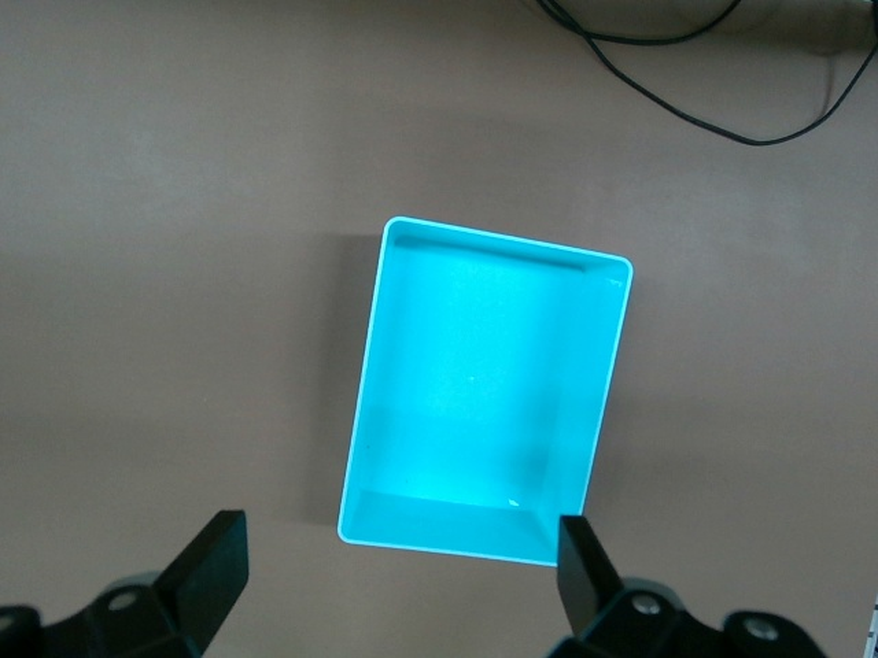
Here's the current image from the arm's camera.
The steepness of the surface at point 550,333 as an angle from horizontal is 1 deg.
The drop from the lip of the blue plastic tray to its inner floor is 9.8 cm.
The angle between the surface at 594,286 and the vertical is 7 deg.
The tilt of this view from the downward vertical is 8 deg.
